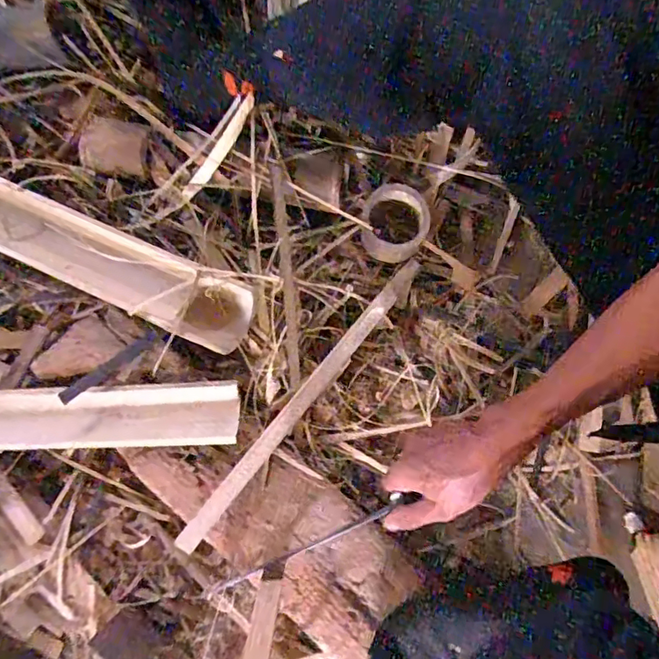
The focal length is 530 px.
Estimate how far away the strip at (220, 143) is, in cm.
58.7
